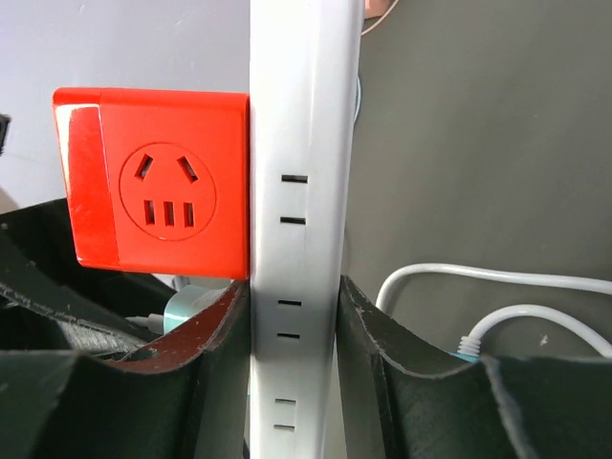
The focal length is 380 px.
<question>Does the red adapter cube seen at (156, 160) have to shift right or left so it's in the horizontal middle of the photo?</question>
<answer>right</answer>
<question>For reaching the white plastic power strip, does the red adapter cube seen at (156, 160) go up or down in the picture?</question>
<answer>up</answer>
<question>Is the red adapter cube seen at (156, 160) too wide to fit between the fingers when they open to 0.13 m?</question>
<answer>no</answer>
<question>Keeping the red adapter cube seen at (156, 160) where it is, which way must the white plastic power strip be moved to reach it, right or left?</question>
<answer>left</answer>
